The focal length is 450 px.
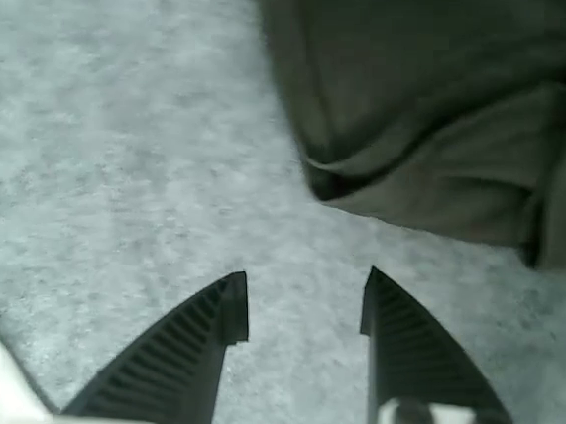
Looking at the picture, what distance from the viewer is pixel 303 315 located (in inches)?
8.67

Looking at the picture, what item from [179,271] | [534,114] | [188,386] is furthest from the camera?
[179,271]

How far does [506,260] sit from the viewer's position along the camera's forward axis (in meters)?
0.21

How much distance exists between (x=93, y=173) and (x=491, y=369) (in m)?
0.21

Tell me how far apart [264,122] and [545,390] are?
0.629 ft

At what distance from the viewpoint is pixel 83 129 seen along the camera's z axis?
0.20 m

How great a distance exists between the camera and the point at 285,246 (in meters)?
0.21

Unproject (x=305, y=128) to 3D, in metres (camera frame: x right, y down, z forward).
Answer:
(0.010, -0.036, 0.192)

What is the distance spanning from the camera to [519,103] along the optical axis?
0.18m

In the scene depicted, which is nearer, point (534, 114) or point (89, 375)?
point (534, 114)

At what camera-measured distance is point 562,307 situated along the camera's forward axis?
21.6cm

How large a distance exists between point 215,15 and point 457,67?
3.98 inches

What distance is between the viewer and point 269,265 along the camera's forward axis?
0.700 ft

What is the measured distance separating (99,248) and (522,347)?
21.0 cm

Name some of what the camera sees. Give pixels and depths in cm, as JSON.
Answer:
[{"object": "olive shirt", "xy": [423, 100], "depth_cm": 18.6}]

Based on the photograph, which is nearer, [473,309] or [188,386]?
[188,386]

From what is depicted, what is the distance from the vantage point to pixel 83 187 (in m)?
0.20

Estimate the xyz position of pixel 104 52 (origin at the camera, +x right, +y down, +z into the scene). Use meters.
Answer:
(-0.075, -0.067, 0.187)
